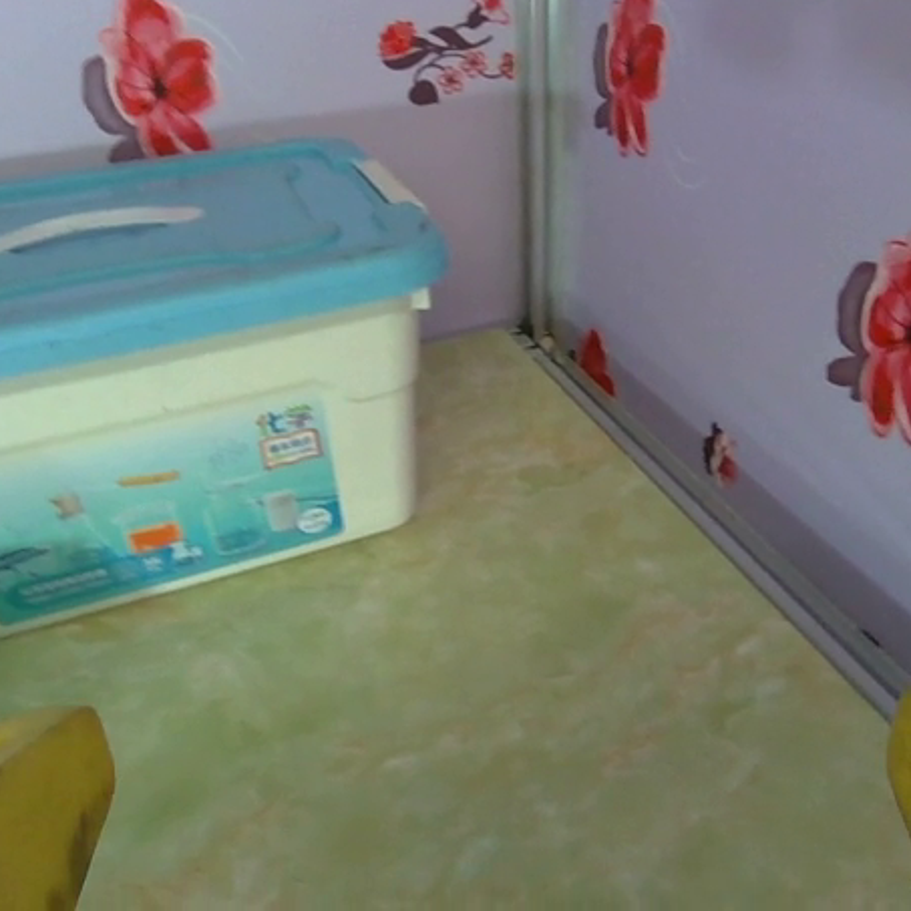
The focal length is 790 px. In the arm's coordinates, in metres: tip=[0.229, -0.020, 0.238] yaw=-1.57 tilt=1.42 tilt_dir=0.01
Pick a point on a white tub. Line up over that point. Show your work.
White tub: at (117, 379)
Spot straight below the gripper: below the image
Gap right in the image ≈ -0.167 m
Gap up in the image ≈ 0.239 m
Image right, in the arm's axes = (cos(yaw), sin(yaw)) = (cos(-1.57), sin(-1.57)) = (0.001, -1.000)
Image up, in the arm's axes = (-sin(yaw), cos(yaw)) = (1.000, 0.001)
Move = gap right × image right + gap up × image up = -0.167 × (0.001, -1.000) + 0.239 × (1.000, 0.001) = (0.239, 0.167) m
Target = tip + move = (0.229, -0.020) + (0.239, 0.167) = (0.468, 0.147) m
Length of the move = √(0.239² + 0.167²) = 0.292 m
Lined up before the move (within 0.02 m)? 0.292 ≥ 0.02, so no
